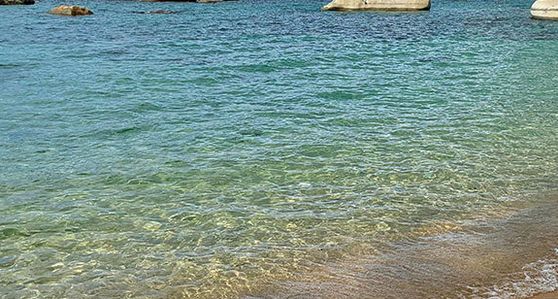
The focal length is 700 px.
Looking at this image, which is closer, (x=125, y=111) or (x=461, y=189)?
(x=461, y=189)

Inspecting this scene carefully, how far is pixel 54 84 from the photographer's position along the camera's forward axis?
62.6 feet

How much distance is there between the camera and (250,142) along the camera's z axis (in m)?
12.0

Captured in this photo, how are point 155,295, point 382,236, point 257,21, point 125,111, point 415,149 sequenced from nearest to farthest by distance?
point 155,295 < point 382,236 < point 415,149 < point 125,111 < point 257,21

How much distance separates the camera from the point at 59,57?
84.6 feet

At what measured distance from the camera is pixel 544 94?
1714 centimetres

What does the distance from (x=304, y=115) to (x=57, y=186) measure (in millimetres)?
6180

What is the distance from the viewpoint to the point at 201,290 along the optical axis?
6.26 metres

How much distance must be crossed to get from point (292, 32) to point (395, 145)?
2918cm

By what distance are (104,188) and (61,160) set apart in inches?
71.4

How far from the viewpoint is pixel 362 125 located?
13.4 m

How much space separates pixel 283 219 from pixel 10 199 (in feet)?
11.4

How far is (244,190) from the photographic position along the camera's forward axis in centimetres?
919

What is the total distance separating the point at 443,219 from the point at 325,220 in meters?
1.34

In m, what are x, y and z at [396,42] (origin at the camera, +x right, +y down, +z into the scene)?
(5.71, -5.21, 33.38)

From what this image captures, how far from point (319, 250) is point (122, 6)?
6943 centimetres

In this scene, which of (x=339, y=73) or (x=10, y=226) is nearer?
(x=10, y=226)

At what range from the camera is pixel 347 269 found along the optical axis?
6.56m

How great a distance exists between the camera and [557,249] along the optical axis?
6772 millimetres

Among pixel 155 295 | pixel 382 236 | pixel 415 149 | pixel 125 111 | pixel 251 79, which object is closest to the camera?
pixel 155 295

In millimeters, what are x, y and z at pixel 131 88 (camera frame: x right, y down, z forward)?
(-3779, -1585, 18511)

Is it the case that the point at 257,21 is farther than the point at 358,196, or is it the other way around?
the point at 257,21

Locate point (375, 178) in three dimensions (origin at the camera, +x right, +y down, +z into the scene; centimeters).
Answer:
(134, 40, 963)
